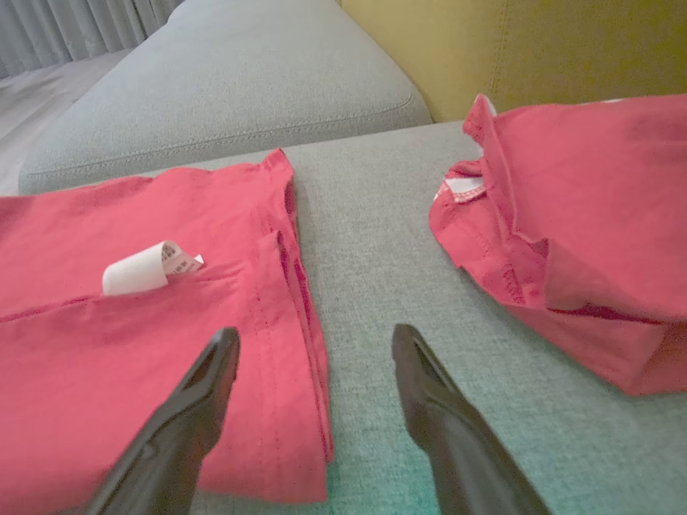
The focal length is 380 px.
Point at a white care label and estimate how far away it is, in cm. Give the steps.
Pixel: (148, 269)
Edge pixels: (103, 290), (186, 253)
Apparent span = √((186 - 103)² + (290 - 253)²) = 91 px
True span ≈ 3.6 cm
Distance = focal length × true span / apparent span = 380 × 3.6 / 91 = 15.0 cm
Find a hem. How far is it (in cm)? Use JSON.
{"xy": [301, 305], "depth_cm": 14.9}
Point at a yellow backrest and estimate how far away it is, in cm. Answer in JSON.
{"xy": [548, 46], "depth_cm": 36.5}
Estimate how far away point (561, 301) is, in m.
0.120
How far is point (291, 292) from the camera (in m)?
0.149
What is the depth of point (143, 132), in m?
0.458
